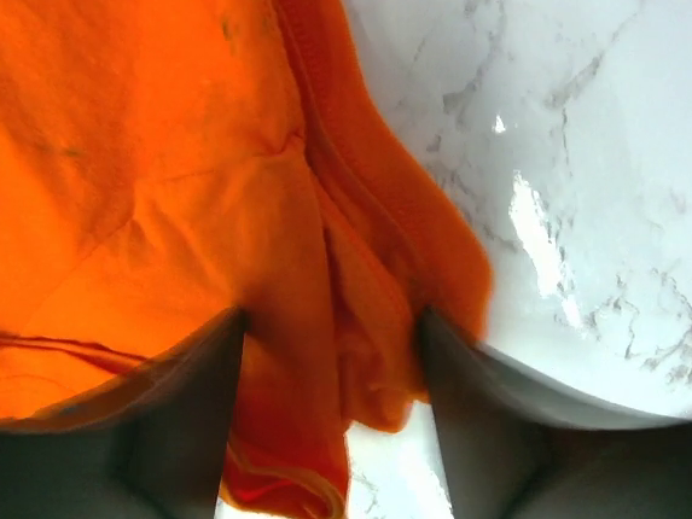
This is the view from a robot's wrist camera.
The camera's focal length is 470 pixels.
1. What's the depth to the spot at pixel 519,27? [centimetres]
approximately 12.1 cm
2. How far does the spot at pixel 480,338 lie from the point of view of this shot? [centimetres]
approximately 15.0 cm
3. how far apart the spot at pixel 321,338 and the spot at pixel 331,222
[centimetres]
approximately 3.5 cm
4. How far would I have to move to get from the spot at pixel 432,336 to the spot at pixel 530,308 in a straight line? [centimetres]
approximately 4.1 cm
